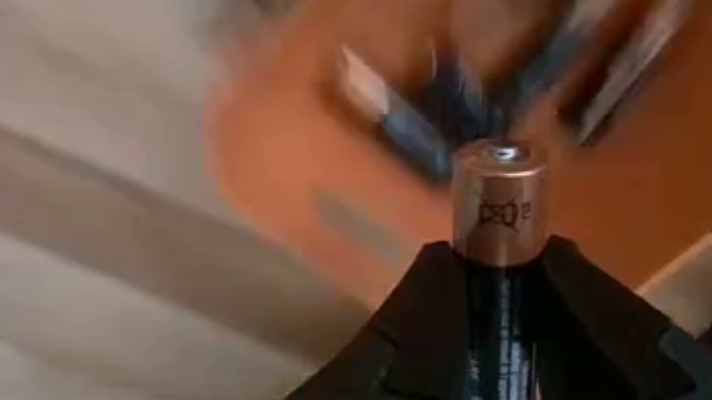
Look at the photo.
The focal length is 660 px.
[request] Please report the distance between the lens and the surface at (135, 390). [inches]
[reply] roughly 11.1 in
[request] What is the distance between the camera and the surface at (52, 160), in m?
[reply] roughly 0.224 m
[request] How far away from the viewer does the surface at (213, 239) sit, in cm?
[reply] roughly 23.5 cm
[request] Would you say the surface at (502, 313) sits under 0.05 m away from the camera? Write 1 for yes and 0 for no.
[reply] 0
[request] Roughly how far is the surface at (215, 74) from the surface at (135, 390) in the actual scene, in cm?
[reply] roughly 14.6 cm
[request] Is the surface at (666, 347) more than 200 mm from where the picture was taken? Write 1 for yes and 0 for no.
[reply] 0
